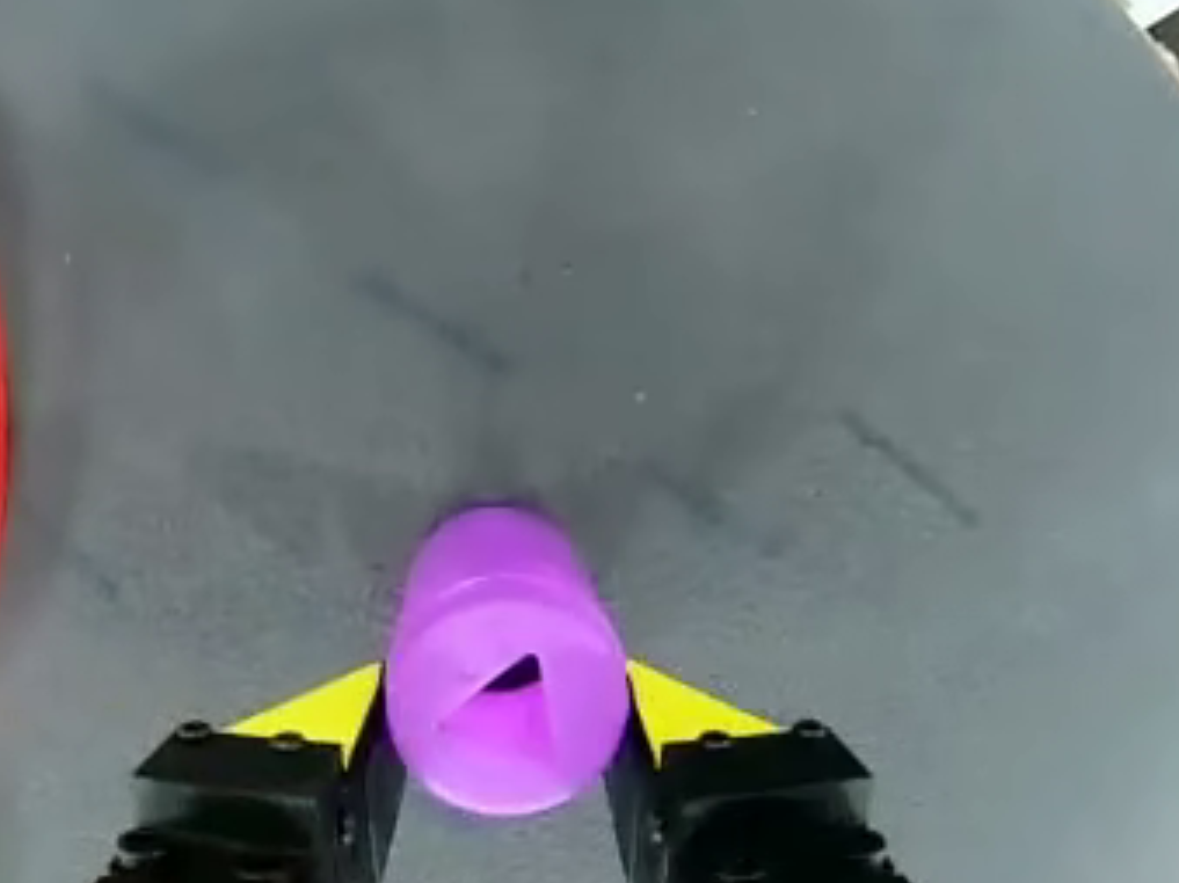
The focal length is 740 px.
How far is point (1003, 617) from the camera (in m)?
0.148
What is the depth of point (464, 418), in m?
0.140
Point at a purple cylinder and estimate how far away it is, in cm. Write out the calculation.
Pixel: (506, 665)
Opposite edges: (387, 662), (624, 662)
Span in pixels = 624 - 387 = 237 px
Physical span ≈ 2.8 cm
Depth = focal length * physical span / span in pixels = 740 * 2.8 / 237 = 8.7 cm
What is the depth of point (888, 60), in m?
0.148
